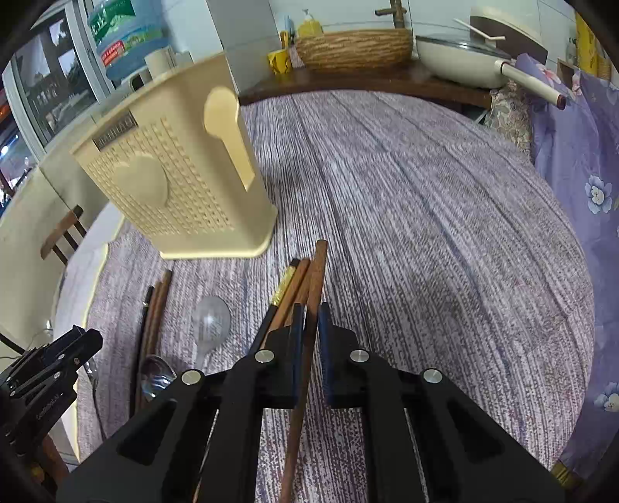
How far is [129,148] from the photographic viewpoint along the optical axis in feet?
0.356

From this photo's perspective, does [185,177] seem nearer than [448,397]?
No

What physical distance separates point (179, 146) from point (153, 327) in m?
0.152

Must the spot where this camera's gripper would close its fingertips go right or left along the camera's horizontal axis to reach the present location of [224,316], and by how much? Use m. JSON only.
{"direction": "left", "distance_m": 0.061}

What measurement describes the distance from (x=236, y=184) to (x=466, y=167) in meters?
0.239

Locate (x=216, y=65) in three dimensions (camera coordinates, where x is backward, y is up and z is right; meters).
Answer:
(-0.102, 0.110, -0.056)

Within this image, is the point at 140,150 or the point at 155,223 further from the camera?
the point at 155,223

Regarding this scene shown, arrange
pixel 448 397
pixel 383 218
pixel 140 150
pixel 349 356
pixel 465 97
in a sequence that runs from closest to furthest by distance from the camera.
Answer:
pixel 448 397
pixel 349 356
pixel 140 150
pixel 383 218
pixel 465 97

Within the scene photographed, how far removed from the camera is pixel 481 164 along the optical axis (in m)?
0.214

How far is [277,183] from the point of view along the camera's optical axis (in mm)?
252

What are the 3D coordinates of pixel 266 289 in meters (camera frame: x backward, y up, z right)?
(-0.174, -0.030, -0.032)

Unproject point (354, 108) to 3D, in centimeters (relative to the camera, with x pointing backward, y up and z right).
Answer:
(-35.5, 24.4, 7.6)

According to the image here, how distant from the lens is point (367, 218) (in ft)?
0.647

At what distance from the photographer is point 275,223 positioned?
0.713ft

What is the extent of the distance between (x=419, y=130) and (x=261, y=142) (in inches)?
9.15

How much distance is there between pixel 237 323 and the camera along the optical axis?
162 millimetres

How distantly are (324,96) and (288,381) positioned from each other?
20.34 inches

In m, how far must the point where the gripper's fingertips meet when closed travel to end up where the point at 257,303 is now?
0.056

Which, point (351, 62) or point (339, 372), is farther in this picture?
point (351, 62)

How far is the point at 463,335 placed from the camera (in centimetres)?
12.2

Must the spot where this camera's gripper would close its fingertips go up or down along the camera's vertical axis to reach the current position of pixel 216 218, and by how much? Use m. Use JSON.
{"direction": "up", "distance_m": 0.059}

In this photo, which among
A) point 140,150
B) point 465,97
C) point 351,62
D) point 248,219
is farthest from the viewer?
point 351,62

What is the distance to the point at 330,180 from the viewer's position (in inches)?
9.36

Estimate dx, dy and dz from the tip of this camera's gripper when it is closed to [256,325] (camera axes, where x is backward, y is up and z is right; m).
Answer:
(-0.029, -0.017, -0.039)

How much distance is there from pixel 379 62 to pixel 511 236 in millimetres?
597

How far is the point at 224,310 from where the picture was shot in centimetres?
15.6

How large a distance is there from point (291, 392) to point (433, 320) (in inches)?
4.40
